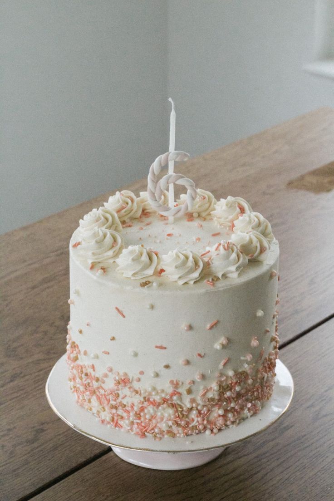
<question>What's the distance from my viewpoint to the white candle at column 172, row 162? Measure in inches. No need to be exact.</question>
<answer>About 34 in.</answer>
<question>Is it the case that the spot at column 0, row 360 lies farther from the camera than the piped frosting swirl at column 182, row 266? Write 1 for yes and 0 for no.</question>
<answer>1</answer>
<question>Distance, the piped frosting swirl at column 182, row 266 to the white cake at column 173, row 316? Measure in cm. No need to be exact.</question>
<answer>Somewhere around 4 cm.</answer>
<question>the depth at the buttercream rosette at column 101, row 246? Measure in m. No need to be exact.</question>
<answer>I'd say 0.82 m.</answer>
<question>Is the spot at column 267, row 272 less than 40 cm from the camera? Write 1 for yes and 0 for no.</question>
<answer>0</answer>
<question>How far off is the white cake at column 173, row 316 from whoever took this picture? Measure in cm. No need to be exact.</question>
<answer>Depth: 79 cm.</answer>
